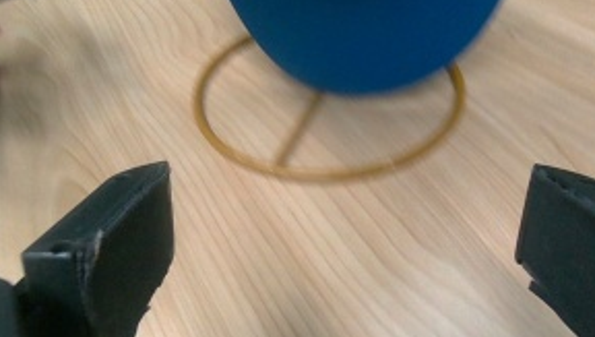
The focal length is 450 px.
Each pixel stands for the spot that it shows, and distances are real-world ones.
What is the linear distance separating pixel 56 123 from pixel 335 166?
0.171 metres

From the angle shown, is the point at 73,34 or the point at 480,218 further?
the point at 73,34

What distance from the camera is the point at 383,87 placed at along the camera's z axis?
0.822ft

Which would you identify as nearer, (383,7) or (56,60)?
(383,7)

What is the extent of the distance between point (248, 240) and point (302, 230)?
24 millimetres

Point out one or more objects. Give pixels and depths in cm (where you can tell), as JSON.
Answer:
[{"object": "cap", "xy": [370, 1], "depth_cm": 22.4}, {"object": "ring", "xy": [329, 129]}]

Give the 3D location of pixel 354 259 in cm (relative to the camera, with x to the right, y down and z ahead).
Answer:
(2.4, 3.8, 18.7)

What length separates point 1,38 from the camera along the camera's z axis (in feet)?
1.155

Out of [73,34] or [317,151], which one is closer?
[317,151]

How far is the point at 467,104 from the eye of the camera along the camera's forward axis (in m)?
0.251

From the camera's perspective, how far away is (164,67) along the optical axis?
303mm

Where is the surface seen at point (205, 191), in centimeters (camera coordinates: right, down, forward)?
(-4.5, 1.1, 22.0)

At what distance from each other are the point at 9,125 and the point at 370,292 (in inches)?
9.32

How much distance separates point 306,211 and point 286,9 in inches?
4.21

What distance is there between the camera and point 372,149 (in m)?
0.231

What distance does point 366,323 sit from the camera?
6.59 inches

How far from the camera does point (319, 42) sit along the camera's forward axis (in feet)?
0.787

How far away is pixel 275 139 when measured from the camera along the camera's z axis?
24.2 centimetres
